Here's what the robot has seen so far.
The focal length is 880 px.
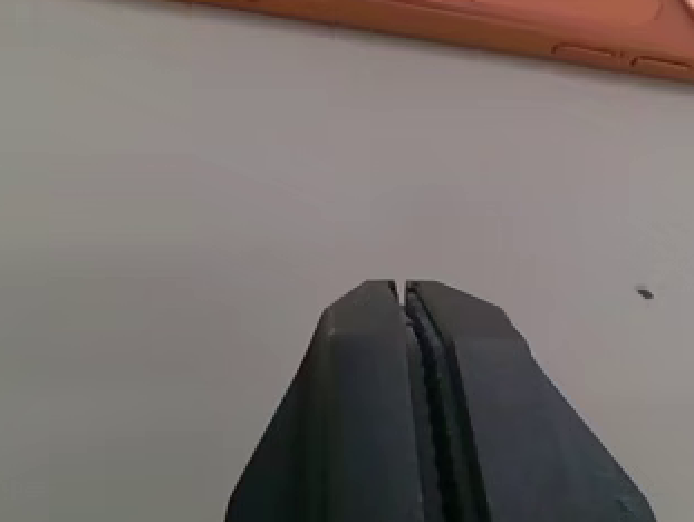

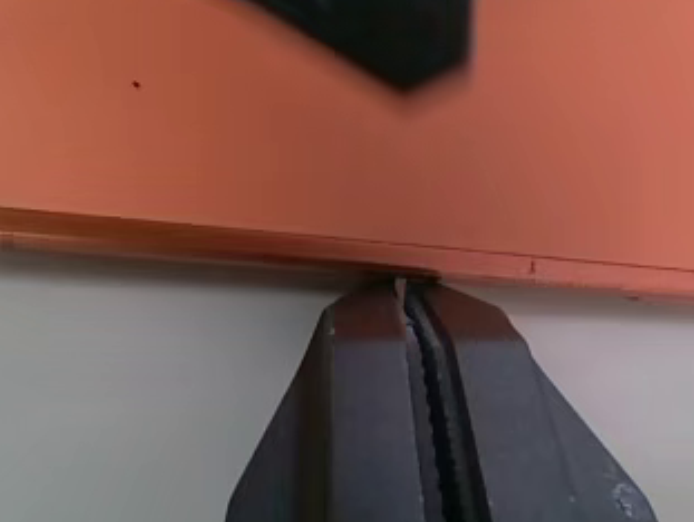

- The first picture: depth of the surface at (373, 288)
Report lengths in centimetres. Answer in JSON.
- {"value_cm": 8.9}
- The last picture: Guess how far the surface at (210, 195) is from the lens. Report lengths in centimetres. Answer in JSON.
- {"value_cm": 8.5}
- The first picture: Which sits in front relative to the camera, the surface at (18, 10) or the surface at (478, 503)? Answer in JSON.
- {"value": "surface at (478, 503)"}
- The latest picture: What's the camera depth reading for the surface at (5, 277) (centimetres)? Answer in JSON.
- {"value_cm": 9.2}
